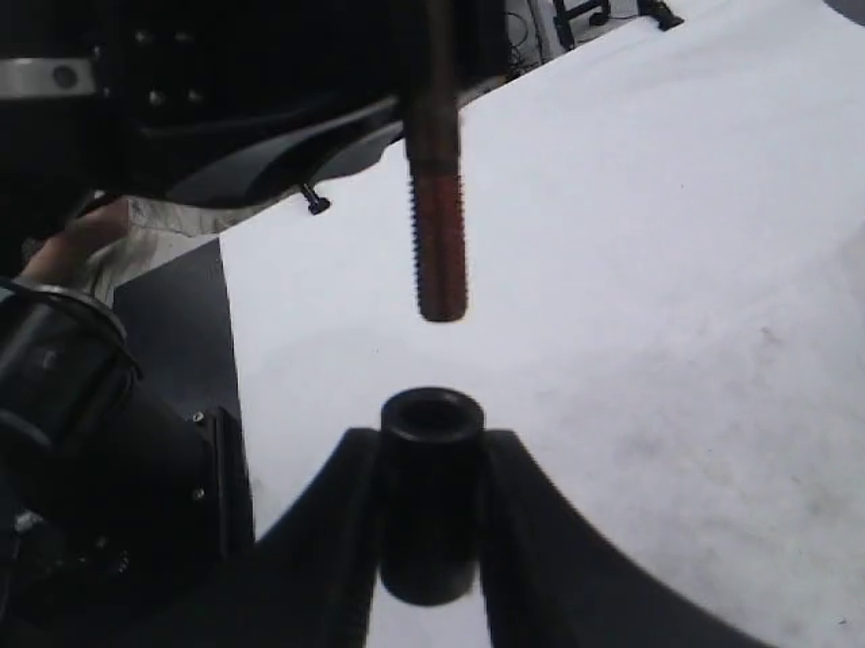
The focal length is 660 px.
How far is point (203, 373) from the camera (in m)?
0.552
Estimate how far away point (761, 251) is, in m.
0.430
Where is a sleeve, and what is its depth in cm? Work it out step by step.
Pixel: (431, 508)
Opposite edges: (425, 606), (434, 388)
Size in the image = sqrt((434 - 425)^2 + (606 - 388)^2) = 218 px
True size ≈ 3.7 cm
Depth = focal length * true size / size in the image = 660 * 3.7 / 218 = 11.2 cm
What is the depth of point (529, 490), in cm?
9.2
